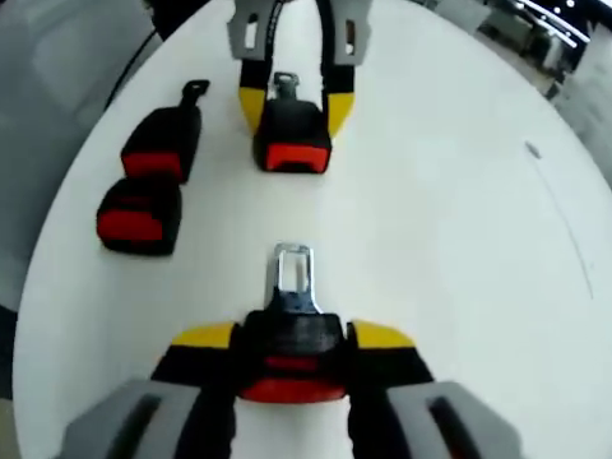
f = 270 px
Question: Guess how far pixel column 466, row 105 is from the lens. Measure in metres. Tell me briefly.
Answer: Somewhere near 0.342 m.

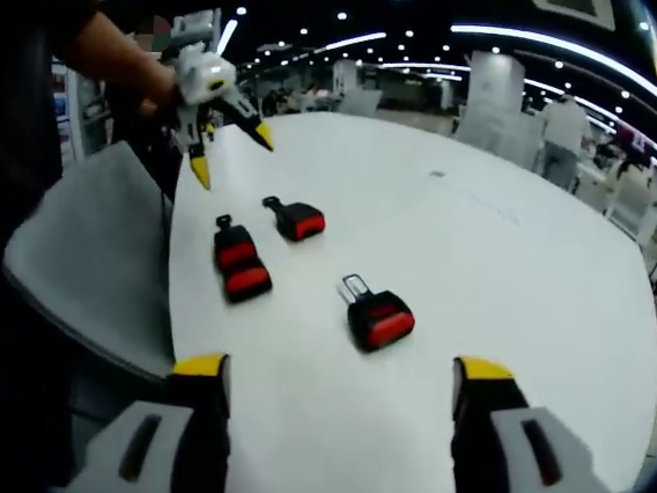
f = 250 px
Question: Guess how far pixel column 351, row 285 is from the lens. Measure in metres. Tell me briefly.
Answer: Somewhere near 0.254 m.

